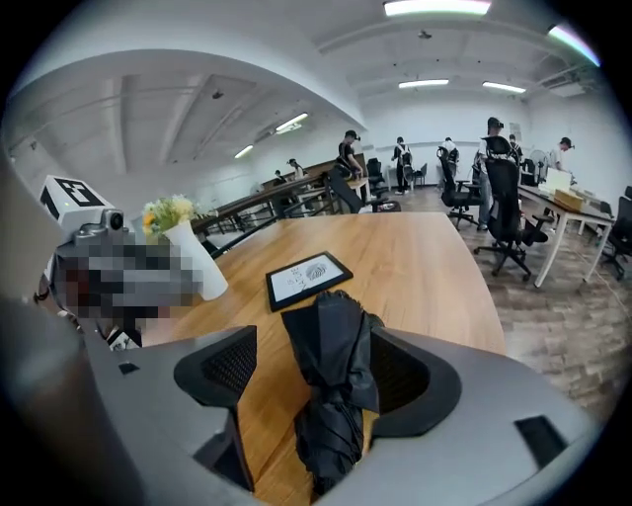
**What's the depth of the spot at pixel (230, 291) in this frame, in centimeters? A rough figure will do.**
42 centimeters.

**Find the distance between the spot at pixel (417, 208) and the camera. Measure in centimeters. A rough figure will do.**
286 centimeters.

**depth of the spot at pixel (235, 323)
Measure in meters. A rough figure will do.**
0.30 meters.

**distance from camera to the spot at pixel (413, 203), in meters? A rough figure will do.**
3.17 meters.

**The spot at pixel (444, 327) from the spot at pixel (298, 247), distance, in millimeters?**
503 millimeters.

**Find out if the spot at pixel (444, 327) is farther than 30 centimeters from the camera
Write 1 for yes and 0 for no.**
0

